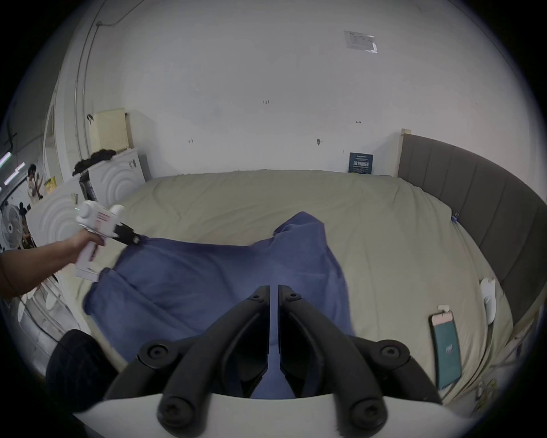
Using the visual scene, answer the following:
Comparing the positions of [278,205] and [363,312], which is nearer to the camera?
[363,312]

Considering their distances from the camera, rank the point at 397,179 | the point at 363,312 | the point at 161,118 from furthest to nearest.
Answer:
1. the point at 161,118
2. the point at 397,179
3. the point at 363,312

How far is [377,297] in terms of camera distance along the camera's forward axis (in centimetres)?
25.0

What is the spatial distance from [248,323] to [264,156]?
114.4 centimetres

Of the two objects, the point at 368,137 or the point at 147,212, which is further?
the point at 368,137

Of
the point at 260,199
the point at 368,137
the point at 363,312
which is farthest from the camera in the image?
the point at 368,137

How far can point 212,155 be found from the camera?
115.0 cm

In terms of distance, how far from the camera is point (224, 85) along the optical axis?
0.852 m

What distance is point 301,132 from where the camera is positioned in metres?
0.969

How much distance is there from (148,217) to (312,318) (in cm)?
74.0

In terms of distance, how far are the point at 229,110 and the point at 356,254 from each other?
3.819 feet

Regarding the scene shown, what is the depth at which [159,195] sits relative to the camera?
0.774 metres

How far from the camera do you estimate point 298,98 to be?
848 mm

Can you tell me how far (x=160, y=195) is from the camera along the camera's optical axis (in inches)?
30.44

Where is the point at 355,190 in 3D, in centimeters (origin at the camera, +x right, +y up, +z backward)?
(36.4, 12.7, -65.2)

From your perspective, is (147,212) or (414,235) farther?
(147,212)

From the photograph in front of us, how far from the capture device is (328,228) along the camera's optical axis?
0.439m

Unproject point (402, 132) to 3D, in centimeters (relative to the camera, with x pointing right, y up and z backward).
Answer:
(87.7, 59.0, -75.7)

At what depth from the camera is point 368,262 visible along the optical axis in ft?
1.069

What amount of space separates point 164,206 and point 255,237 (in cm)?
51.8

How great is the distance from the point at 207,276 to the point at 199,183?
0.748 m

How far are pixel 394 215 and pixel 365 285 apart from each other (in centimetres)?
33.5

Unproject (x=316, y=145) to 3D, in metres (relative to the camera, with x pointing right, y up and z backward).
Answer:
(0.293, 0.497, -0.996)
